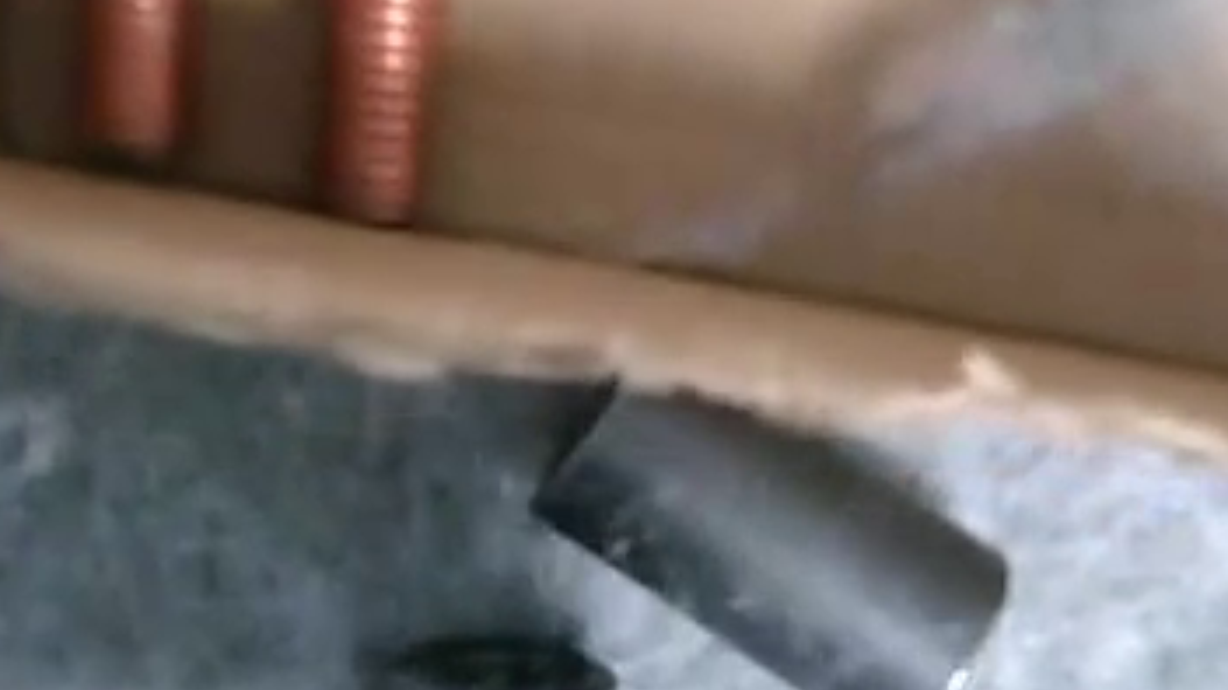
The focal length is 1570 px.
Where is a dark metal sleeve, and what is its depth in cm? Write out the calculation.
Position in the image: (774, 534)
Edge pixels: (600, 418), (967, 663)
Size in the image = sqrt((967 - 600)**2 + (663 - 418)**2) = 441 px
True size ~ 3.2 cm
Depth = focal length * true size / size in the image = 1570 * 3.2 / 441 = 11.4 cm
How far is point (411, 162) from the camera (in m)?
0.114
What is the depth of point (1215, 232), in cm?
12.0
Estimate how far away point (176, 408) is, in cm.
12.4
